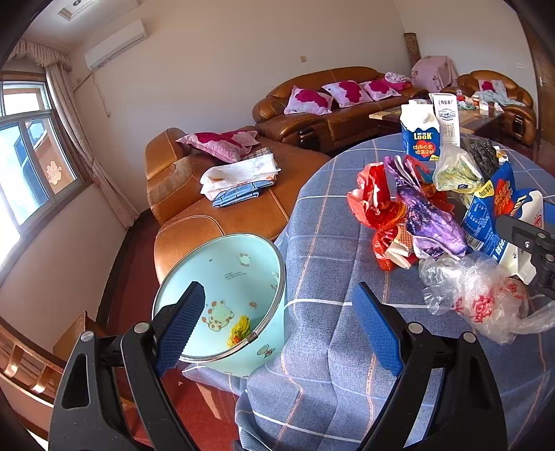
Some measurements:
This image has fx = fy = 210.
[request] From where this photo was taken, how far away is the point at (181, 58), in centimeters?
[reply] ~172.4 cm
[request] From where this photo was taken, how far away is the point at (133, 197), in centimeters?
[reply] ~223.2 cm
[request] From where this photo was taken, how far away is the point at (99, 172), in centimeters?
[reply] ~170.1 cm
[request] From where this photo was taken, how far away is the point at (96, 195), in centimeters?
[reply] ~169.0 cm
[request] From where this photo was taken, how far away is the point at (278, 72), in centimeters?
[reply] ~220.9 cm
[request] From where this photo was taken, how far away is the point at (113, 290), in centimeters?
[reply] ~142.9 cm
